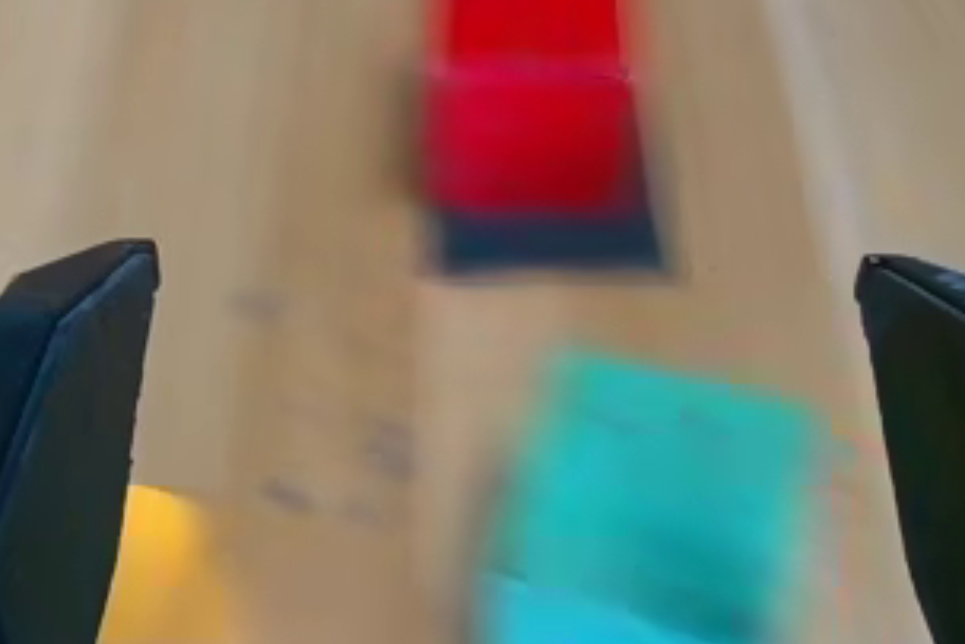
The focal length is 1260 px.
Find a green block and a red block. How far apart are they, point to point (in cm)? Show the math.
Green block: pixel (649, 540), depth ≈ 17.8 cm
Red block: pixel (528, 80), depth ≈ 24.4 cm
Difference in the image plane ≈ 7.4 cm
Depth difference = 24.4 − 17.8 = 6.6 cm
Distance = √(difference in the image plane² + depth difference²) = √(7.4² + 6.6²) = 9.9 cm
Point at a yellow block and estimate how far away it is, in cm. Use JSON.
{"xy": [166, 629], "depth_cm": 18.5}
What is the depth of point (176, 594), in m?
0.187
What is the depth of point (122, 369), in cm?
11.2
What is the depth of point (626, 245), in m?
0.264
